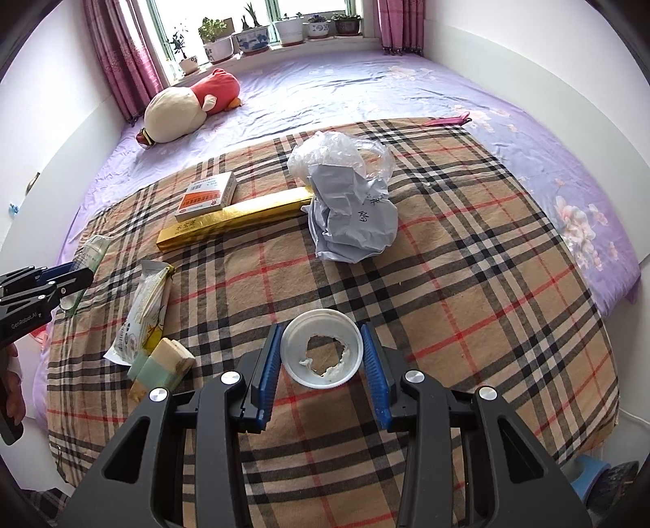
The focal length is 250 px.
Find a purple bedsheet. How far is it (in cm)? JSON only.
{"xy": [337, 88], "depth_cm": 93.2}
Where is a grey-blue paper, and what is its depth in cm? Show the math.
Position in the image: (353, 217)
Endpoints: (344, 261), (355, 172)
Size in the image = sqrt((355 - 344)^2 + (261 - 172)^2) = 90 px
True size ≈ 5.4 cm
Depth = focal length * true size / size in the image = 250 * 5.4 / 90 = 15.0 cm
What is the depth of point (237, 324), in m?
0.15
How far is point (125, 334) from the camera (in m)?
0.14
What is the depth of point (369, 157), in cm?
17.7
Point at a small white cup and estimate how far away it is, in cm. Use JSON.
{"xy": [321, 321], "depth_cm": 12.0}
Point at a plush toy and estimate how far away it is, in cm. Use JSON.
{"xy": [177, 111], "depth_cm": 76.7}
